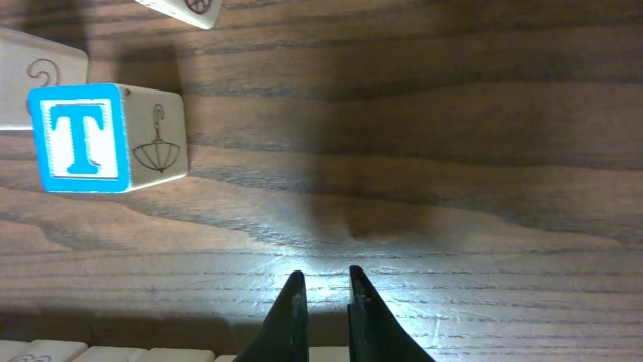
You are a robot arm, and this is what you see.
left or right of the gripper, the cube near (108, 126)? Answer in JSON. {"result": "left"}
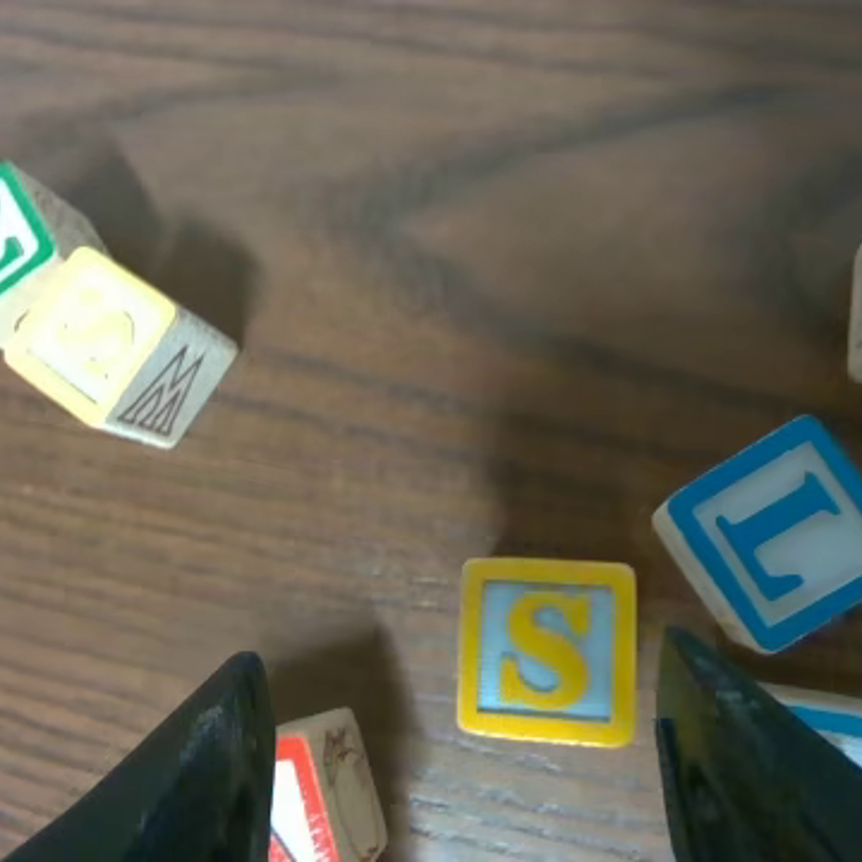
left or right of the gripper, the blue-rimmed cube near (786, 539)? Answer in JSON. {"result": "right"}
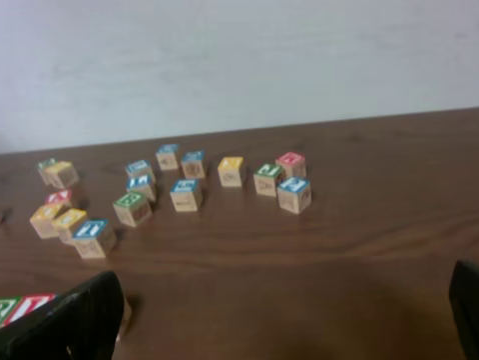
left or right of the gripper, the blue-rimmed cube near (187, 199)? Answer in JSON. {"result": "left"}
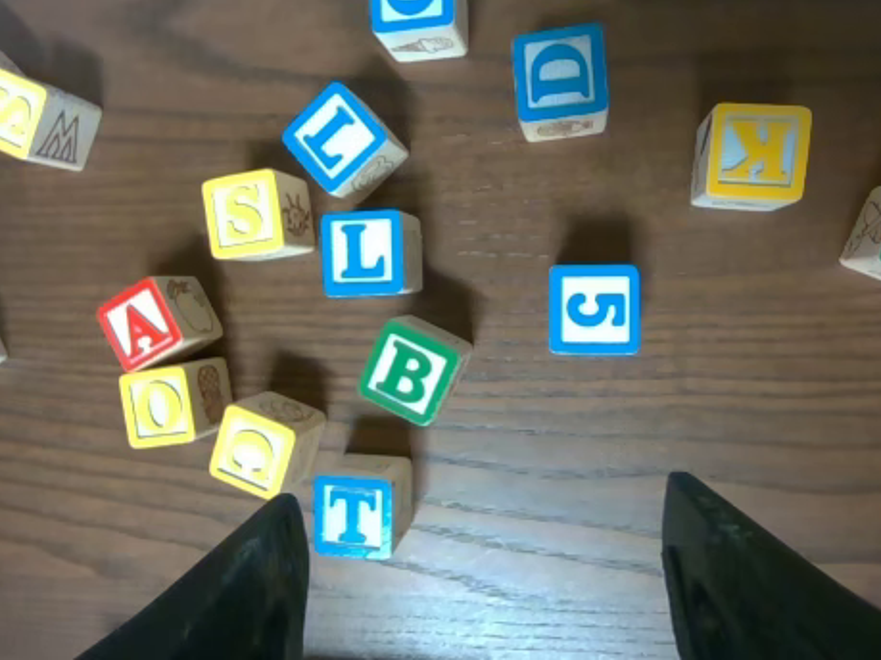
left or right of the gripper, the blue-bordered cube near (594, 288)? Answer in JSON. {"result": "right"}
